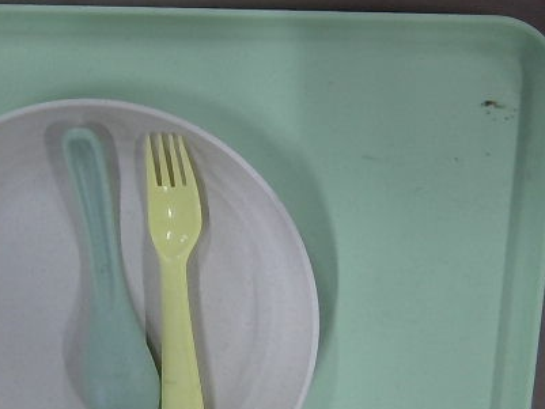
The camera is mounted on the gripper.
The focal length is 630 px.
The estimated depth of pixel (x=268, y=239) from the camera is 29.8 cm.
Pixel (x=434, y=257) has a depth from the camera of 30.9 cm.
Along the camera's viewing axis, pixel (x=541, y=298) is 30.4 cm out.
